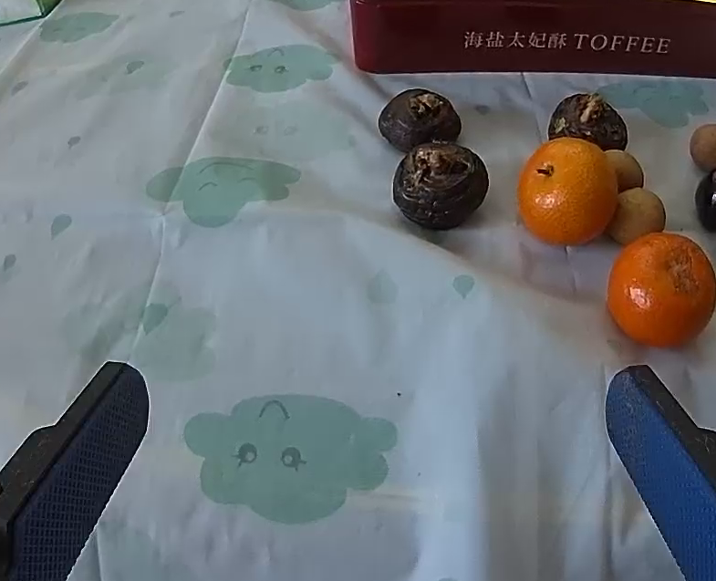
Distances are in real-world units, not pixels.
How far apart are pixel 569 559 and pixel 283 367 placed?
0.115 metres

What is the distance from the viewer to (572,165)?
192mm

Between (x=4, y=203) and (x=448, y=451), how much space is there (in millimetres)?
245

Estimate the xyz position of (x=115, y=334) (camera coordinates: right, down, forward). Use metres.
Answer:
(-0.094, 0.019, 0.205)

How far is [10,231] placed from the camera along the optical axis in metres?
0.238

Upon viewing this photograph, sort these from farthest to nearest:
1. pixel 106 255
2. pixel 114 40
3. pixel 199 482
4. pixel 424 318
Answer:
pixel 114 40
pixel 106 255
pixel 424 318
pixel 199 482

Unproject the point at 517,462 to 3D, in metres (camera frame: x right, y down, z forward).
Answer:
(0.049, 0.055, 0.165)

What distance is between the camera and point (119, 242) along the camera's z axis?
0.756 feet

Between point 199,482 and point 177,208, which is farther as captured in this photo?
point 177,208

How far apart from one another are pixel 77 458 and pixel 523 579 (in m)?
0.128

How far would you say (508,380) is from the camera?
178 millimetres

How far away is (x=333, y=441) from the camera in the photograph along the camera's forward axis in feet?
0.587

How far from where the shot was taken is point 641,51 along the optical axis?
0.264 m

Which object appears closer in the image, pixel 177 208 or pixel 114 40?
pixel 177 208

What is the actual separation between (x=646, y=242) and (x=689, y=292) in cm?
2.5

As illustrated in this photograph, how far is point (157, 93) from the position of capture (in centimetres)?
29.0

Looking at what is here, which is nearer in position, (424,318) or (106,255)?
(424,318)

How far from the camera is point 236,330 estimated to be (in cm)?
20.4

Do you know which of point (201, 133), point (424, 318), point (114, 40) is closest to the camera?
point (424, 318)

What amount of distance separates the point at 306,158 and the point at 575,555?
0.198 m

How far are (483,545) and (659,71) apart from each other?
272 mm

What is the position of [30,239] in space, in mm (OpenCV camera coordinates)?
(-156, -19, 235)

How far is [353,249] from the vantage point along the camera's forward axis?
21.6 cm
